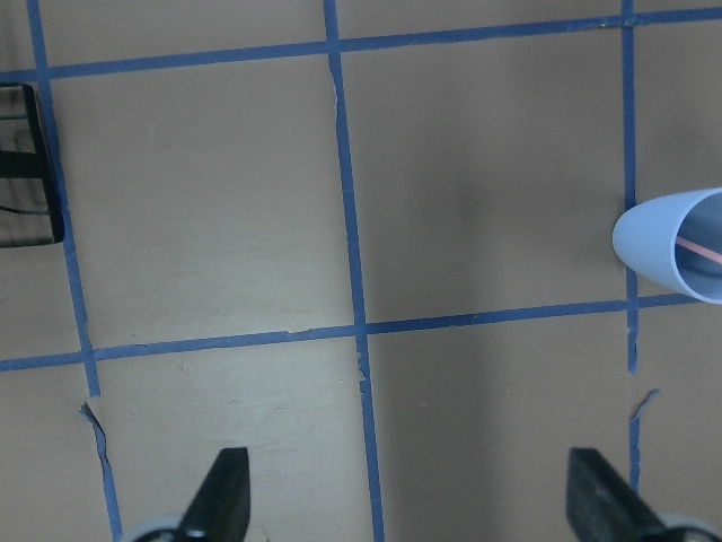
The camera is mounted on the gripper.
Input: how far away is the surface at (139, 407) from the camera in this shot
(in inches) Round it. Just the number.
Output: 18
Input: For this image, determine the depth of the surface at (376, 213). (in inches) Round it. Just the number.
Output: 18
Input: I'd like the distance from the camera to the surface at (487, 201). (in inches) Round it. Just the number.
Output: 18
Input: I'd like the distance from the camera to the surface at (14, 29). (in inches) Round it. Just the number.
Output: 17
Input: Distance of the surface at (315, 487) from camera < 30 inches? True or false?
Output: true
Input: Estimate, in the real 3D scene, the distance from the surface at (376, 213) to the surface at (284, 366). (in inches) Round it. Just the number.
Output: 6
